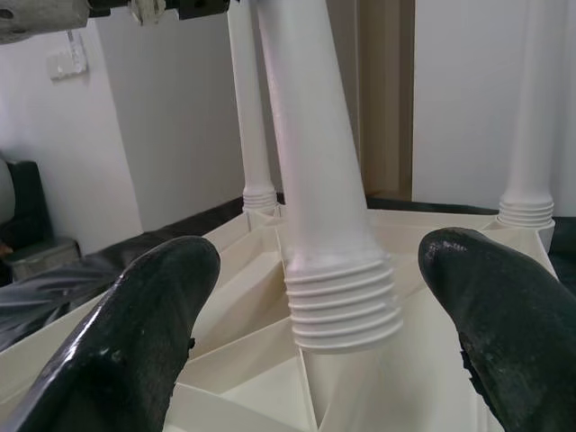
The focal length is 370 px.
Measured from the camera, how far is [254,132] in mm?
522

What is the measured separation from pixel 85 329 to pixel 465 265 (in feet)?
0.25

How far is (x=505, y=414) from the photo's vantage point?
0.231 ft

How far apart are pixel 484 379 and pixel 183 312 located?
0.07 metres

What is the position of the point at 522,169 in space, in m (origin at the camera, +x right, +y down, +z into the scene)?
(0.257, -0.046, 0.396)

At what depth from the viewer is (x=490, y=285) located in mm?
74

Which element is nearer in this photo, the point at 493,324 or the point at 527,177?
the point at 493,324

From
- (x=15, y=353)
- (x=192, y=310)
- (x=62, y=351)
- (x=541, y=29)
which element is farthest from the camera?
(x=541, y=29)

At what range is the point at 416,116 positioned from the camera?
605mm

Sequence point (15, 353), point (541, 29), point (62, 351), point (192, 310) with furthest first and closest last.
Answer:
point (541, 29) > point (15, 353) > point (192, 310) > point (62, 351)

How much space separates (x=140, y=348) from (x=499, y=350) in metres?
0.07

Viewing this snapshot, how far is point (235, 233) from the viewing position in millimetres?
495

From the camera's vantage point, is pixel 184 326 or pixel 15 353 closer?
pixel 184 326

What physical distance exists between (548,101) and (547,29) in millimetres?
70

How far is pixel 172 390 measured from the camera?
2.92 inches

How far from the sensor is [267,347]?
277mm

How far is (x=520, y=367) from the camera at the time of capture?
0.07 meters

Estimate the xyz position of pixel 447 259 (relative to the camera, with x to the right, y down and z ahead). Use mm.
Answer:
(38, 11, 87)

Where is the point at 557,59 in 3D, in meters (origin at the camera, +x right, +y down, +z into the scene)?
(0.280, -0.157, 0.376)

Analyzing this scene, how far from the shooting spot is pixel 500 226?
1.357ft

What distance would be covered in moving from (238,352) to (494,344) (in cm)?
22.8

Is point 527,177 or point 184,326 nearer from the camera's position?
point 184,326

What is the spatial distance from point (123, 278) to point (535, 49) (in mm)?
442
